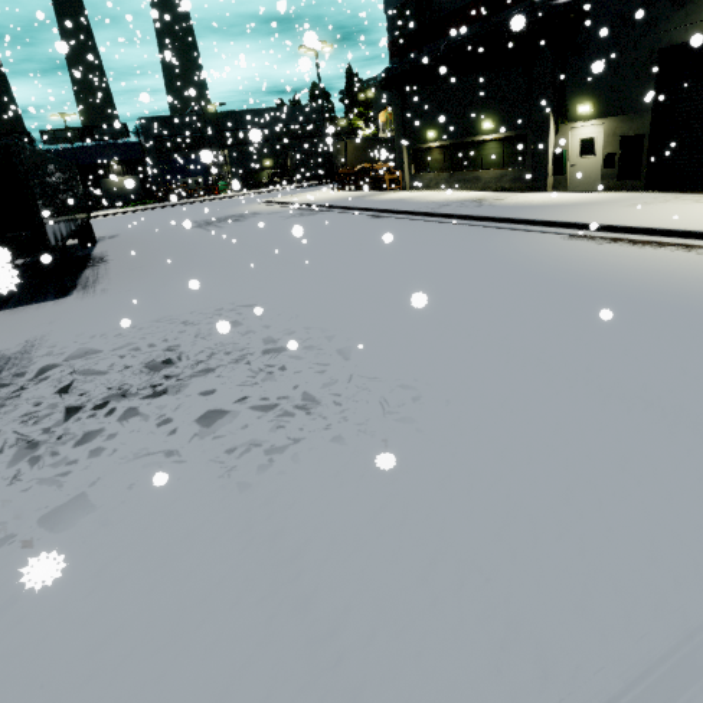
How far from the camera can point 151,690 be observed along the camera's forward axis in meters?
2.57

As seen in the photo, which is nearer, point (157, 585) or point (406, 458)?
point (157, 585)

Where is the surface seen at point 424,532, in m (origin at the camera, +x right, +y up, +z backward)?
(0.52, -1.29, -3.39)

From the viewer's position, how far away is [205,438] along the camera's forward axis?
191 inches

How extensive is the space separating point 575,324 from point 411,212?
1329cm

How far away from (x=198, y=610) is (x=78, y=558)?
1.19 meters

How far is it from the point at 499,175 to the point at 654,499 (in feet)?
71.8

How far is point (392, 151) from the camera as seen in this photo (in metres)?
41.4

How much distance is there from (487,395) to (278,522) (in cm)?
262

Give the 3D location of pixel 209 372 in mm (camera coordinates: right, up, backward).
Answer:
(-2001, -278, -6458)

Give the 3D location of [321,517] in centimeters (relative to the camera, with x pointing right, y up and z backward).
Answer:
(-23, -127, -362)

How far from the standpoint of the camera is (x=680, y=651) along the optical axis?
2.49m

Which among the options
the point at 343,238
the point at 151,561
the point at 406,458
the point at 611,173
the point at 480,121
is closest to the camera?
the point at 151,561

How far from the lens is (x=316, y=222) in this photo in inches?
824

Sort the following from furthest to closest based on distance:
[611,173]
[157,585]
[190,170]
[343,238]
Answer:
[190,170] → [611,173] → [343,238] → [157,585]

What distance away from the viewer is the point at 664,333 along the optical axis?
599 centimetres

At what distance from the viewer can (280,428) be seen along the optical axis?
16.0 feet

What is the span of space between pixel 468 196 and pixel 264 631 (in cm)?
2116

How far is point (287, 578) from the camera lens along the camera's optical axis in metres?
3.17

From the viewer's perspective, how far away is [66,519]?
12.9ft

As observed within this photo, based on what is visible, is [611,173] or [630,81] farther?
[611,173]

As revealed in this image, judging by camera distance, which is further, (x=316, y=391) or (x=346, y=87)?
(x=346, y=87)

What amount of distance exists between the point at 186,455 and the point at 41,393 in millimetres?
3296
